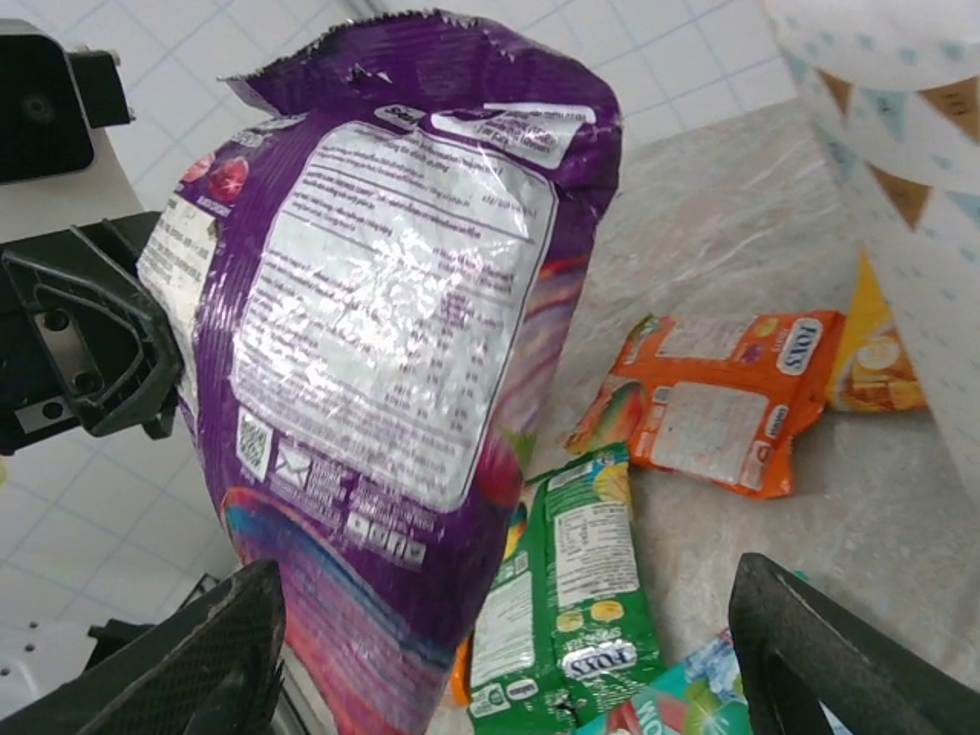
If the yellow packet located at (881,360) is the target, which direction of camera turn would correct the aim, left or right?
(a) right (b) left
Answer:
a
If someone named the wrong side of the yellow packet located at (881,360) for the green packet located at (570,597) from the camera's view, which side would the error say: left or right?
(a) left (b) right
Answer:
b
